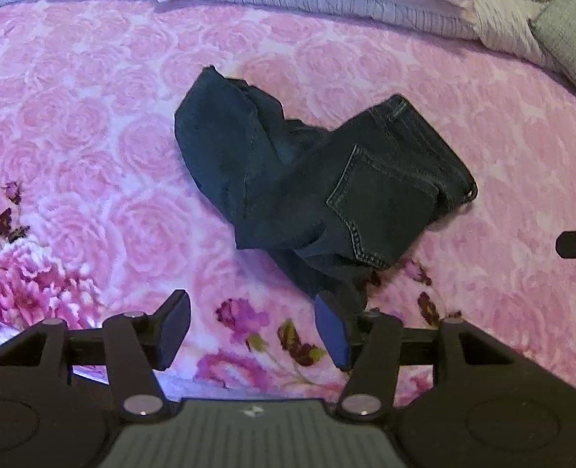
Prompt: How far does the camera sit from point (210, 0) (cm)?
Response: 76.0 centimetres.

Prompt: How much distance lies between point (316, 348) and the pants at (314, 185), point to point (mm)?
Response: 200 millimetres.

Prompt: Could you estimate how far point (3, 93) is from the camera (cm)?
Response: 57.0 centimetres.

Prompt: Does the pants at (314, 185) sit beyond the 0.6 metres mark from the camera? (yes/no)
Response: No.

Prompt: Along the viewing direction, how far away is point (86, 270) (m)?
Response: 0.439 metres.

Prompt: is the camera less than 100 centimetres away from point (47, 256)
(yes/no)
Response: Yes.

